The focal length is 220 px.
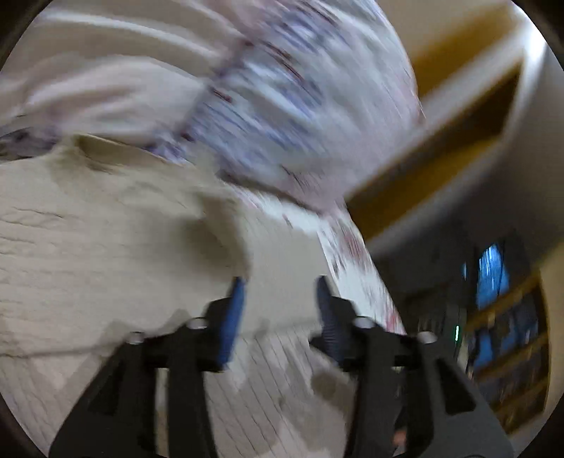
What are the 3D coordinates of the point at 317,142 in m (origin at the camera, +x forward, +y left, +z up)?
(0.299, -0.055, 0.130)

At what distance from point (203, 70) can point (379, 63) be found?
0.863 feet

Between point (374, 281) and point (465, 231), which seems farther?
point (465, 231)

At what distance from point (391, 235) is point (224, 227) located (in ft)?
6.358

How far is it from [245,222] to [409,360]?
24.1 cm

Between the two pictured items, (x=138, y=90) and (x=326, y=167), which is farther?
(x=326, y=167)

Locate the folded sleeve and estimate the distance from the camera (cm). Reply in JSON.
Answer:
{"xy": [275, 267], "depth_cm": 26.5}

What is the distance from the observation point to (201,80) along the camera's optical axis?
17.9 centimetres

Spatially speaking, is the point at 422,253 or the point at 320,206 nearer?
the point at 320,206

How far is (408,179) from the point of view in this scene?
5.065ft

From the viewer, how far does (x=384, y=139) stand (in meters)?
0.371

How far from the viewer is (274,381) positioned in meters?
0.165

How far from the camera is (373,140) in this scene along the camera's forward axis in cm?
35.2

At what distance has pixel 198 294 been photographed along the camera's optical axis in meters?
0.172

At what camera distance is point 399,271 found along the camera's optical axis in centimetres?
292.5

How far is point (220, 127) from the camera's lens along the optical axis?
232 mm

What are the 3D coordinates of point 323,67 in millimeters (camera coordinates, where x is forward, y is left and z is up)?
(218, -56, 210)

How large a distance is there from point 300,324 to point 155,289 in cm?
16.2
